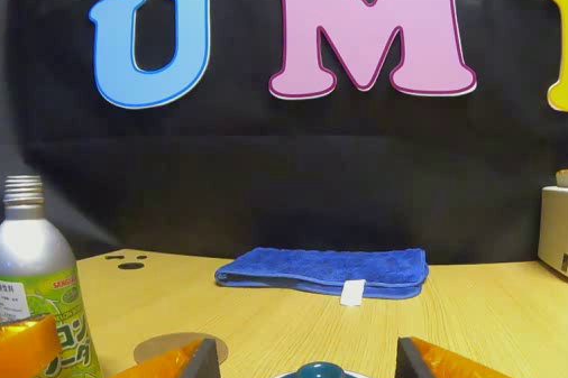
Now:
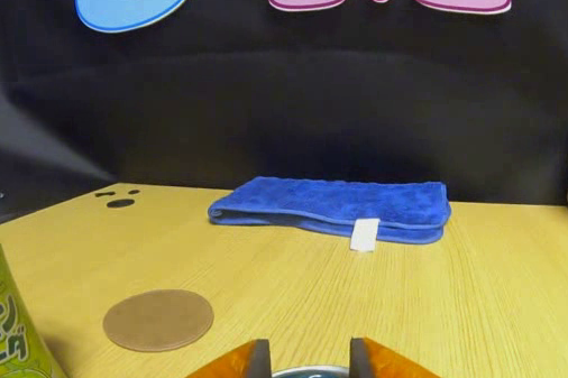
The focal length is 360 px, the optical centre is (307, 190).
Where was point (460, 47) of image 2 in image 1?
[433, 127]
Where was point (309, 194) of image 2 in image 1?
[303, 262]
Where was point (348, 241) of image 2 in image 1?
[338, 298]
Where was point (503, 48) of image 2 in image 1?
[470, 125]
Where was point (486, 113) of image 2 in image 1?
[458, 184]
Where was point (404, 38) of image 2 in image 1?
[384, 121]
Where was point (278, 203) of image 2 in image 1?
[277, 269]
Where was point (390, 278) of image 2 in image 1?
[374, 325]
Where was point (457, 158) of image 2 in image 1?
[433, 228]
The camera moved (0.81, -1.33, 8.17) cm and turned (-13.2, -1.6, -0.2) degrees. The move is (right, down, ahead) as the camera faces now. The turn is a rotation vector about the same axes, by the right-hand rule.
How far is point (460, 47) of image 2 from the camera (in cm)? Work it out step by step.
Same point in image 1: (433, 127)
Lens distortion: too large to triangulate
Depth ≈ 48.7 cm
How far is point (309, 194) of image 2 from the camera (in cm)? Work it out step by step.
Same point in image 1: (303, 262)
Lens distortion: too large to triangulate
Depth ≈ 61.6 cm
